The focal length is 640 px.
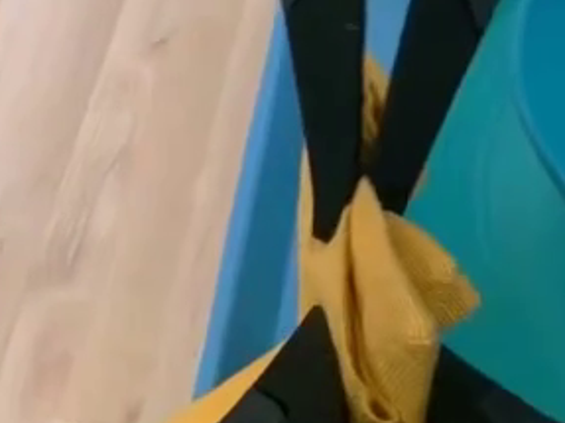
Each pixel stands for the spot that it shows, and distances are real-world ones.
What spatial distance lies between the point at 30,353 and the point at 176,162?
0.123m

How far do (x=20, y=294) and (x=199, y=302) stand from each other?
0.377ft

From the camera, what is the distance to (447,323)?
0.312 feet

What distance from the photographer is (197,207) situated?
12.56 inches

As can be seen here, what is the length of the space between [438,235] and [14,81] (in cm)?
32.0

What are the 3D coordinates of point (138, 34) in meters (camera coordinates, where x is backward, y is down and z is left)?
(-0.397, -0.110, 0.089)

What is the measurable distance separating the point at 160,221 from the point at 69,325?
0.228ft

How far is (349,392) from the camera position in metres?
0.083

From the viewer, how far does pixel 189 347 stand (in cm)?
28.7

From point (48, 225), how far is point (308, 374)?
1.024 ft

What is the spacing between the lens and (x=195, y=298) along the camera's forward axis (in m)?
0.297

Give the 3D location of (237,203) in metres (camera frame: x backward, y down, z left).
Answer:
(-0.281, -0.003, 0.020)

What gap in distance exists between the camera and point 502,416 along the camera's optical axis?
0.219 feet

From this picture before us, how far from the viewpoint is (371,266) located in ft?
0.307

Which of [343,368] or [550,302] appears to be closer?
[343,368]

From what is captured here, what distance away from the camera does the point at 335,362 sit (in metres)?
0.083

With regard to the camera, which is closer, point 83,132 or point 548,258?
point 548,258

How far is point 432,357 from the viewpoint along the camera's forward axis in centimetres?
8.2

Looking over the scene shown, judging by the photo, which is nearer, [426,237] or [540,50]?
[426,237]

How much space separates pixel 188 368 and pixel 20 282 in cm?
12.5

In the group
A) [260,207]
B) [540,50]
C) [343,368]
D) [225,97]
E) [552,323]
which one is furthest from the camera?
[225,97]

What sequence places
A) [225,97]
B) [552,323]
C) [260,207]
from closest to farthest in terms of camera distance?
[552,323] → [260,207] → [225,97]

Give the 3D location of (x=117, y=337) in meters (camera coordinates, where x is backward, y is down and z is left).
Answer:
(-0.306, 0.061, 0.079)
